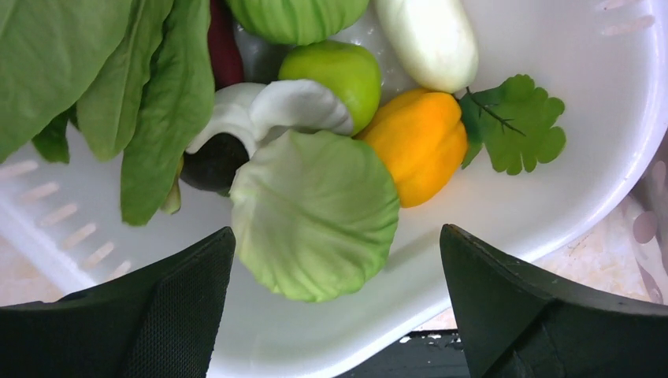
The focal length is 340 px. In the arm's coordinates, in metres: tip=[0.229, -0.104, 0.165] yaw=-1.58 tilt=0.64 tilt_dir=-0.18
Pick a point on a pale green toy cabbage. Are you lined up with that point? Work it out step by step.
Pale green toy cabbage: at (316, 216)
Going straight down, the gripper lands at: (335, 220)
Gap right in the picture ~ -0.009 m
Gap up in the picture ~ 0.003 m
Picture right, in the arm's axes = (cos(yaw), sin(yaw)) = (cos(-1.58), sin(-1.58)) = (-0.009, -1.000)
Picture up, in the arm's axes = (-sin(yaw), cos(yaw)) = (1.000, -0.009)
Move = gap right * picture right + gap up * picture up = -0.009 * (-0.009, -1.000) + 0.003 * (1.000, -0.009) = (0.003, 0.009) m
Goal = tip + move = (0.229, -0.104) + (0.003, 0.009) = (0.232, -0.095) m
Distance to move = sqrt(0.003**2 + 0.009**2) = 0.009 m
Lined up (within 0.02 m)? 0.009 < 0.02, so yes
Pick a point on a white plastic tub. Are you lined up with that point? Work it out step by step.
White plastic tub: at (567, 181)
Going straight down, the gripper lands at: (335, 220)
Gap right in the picture ~ 0.126 m
Gap up in the picture ~ 0.016 m
Picture right, in the arm's axes = (cos(yaw), sin(yaw)) = (cos(-1.58), sin(-1.58)) = (-0.009, -1.000)
Picture up, in the arm's axes = (-sin(yaw), cos(yaw)) = (1.000, -0.009)
Move = gap right * picture right + gap up * picture up = 0.126 * (-0.009, -1.000) + 0.016 * (1.000, -0.009) = (0.015, -0.126) m
Goal = tip + move = (0.229, -0.104) + (0.015, -0.126) = (0.244, -0.230) m
Distance to move = sqrt(0.015**2 + (-0.126)**2) = 0.127 m
Lined up (within 0.02 m)? 0.127 >= 0.02, so no
